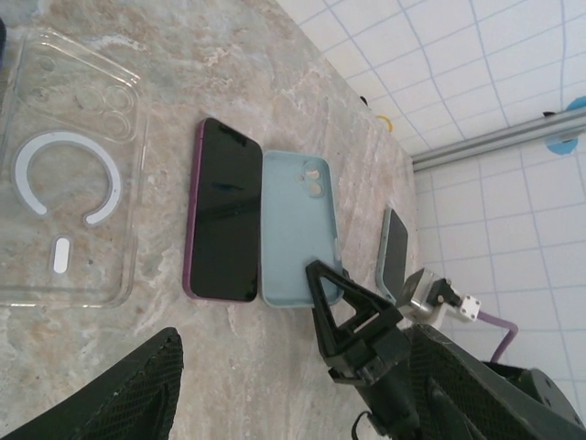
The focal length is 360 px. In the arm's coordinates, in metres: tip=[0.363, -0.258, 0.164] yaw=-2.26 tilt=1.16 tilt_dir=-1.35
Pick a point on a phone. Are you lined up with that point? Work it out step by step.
Phone: at (224, 211)
Spot straight below the gripper: (49, 344)
Error right in the picture ~ 0.104 m
Error up in the picture ~ 0.101 m
Picture right, in the arm's axes = (cos(yaw), sin(yaw)) = (cos(-2.26), sin(-2.26)) = (-0.636, -0.772)
Picture up, in the arm's axes = (-sin(yaw), cos(yaw)) = (0.772, -0.636)
Move = error right * picture right + error up * picture up = 0.104 * (-0.636, -0.772) + 0.101 * (0.772, -0.636) = (0.012, -0.145) m
New position = tip + move = (0.363, -0.258) + (0.012, -0.145) = (0.375, -0.403) m
Distance to move = sqrt(0.012**2 + (-0.145)**2) = 0.145 m
Lined up (within 0.02 m)? 0.145 >= 0.02, so no
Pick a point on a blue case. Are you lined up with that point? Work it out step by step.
Blue case: at (301, 221)
Spot straight below the gripper: (49, 344)
Error right in the picture ~ 0.191 m
Error up in the picture ~ 0.113 m
Picture right, in the arm's axes = (cos(yaw), sin(yaw)) = (cos(-2.26), sin(-2.26)) = (-0.636, -0.772)
Picture up, in the arm's axes = (-sin(yaw), cos(yaw)) = (0.772, -0.636)
Move = error right * picture right + error up * picture up = 0.191 * (-0.636, -0.772) + 0.113 * (0.772, -0.636) = (-0.034, -0.219) m
New position = tip + move = (0.363, -0.258) + (-0.034, -0.219) = (0.329, -0.477) m
Distance to move = sqrt((-0.034)**2 + (-0.219)**2) = 0.222 m
Lined up (within 0.02 m)? 0.222 >= 0.02, so no
